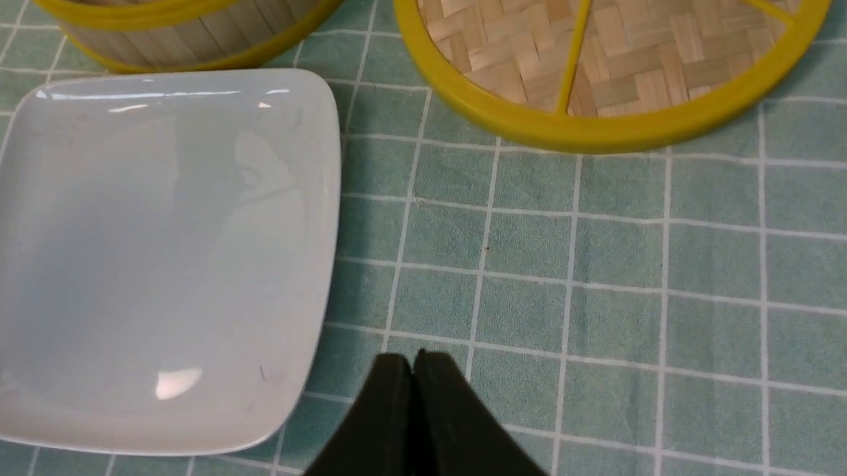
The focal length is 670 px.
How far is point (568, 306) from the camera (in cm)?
35.4
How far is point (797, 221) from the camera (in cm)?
34.7
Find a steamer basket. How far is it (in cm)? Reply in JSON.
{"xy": [229, 21], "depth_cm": 42.2}
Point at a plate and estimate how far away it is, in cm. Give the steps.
Location: (130, 338)
Edge pixels: (117, 453), (159, 75)
Span in pixels = sqrt((159 - 117)^2 + (453 - 75)^2) = 380 px
Real span ≈ 24.0 cm
Depth = focal length * real span / span in pixels = 670 * 24.0 / 380 = 42.3 cm
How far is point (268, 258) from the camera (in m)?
0.401
